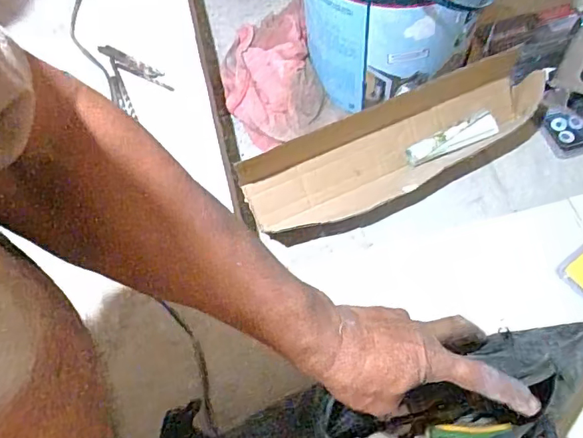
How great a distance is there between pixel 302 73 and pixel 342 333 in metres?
0.59

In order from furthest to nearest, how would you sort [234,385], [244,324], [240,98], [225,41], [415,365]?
[225,41]
[240,98]
[234,385]
[415,365]
[244,324]

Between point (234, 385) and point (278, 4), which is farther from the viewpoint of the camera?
point (278, 4)

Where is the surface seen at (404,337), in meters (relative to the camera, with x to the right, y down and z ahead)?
(0.087, 0.091, 0.391)

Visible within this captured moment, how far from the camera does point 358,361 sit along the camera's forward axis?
14.42 inches

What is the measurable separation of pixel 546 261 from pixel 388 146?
0.30 metres

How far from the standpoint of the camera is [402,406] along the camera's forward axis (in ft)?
1.60

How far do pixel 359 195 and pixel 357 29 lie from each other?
238 mm

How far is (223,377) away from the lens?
54.9 centimetres

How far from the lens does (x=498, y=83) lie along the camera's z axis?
0.81 m

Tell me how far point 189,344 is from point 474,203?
0.48 metres

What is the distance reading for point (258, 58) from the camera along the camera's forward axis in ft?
2.94

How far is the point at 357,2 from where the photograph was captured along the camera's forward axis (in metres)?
0.67

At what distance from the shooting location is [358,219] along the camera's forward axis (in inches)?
29.98

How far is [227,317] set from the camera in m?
0.34

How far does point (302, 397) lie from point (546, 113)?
621 mm

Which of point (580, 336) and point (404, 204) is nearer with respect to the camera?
point (580, 336)

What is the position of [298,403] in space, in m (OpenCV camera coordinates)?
(0.006, 0.175, 0.484)

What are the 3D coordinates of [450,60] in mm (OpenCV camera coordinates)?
(248, -247, 795)

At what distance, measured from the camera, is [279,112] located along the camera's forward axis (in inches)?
33.97

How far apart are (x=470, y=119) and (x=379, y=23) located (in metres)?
0.22

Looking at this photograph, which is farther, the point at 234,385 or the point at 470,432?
the point at 234,385

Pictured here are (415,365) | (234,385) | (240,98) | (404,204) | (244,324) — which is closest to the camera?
(244,324)
